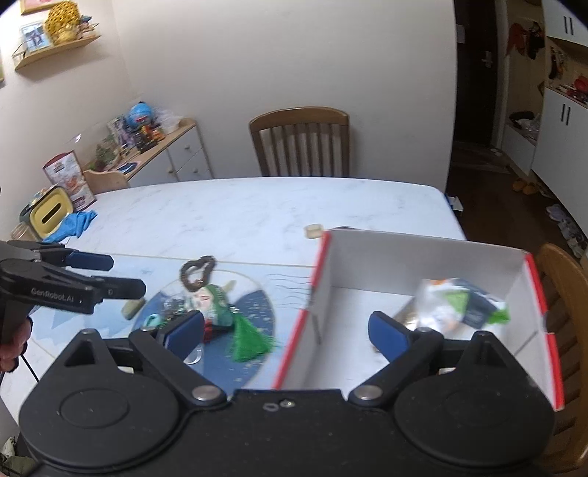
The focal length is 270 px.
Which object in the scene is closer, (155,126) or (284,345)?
(284,345)

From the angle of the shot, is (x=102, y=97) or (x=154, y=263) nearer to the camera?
(x=154, y=263)

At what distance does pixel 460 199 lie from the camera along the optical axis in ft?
5.740

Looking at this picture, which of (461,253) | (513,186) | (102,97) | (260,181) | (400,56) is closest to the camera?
(461,253)

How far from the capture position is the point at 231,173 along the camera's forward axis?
1.484 meters

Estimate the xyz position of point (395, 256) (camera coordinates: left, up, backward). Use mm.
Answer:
(-138, -7, -337)

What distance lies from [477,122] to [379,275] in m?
2.965

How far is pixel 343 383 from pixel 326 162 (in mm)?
1149

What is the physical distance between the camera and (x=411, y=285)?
36.0cm

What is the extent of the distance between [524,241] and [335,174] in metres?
1.409

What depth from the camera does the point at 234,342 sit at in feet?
1.199

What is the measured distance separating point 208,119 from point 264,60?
431 millimetres

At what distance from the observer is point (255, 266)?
47.2 cm

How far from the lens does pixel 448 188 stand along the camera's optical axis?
6.116 ft

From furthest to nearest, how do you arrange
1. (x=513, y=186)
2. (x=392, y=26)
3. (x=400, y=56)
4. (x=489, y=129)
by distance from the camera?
1. (x=489, y=129)
2. (x=513, y=186)
3. (x=400, y=56)
4. (x=392, y=26)

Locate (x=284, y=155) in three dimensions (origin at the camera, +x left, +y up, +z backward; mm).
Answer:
(23, 472, -1294)

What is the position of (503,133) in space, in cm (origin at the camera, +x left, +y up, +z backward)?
(-227.5, 125.3, -202.9)

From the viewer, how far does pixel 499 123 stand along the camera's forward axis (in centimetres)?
201.0

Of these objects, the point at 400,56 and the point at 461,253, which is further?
the point at 400,56

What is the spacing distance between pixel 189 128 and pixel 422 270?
1.305m

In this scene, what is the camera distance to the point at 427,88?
3.165 ft

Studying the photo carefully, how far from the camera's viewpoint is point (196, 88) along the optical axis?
115.1 cm

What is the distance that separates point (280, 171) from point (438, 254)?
112.4 centimetres
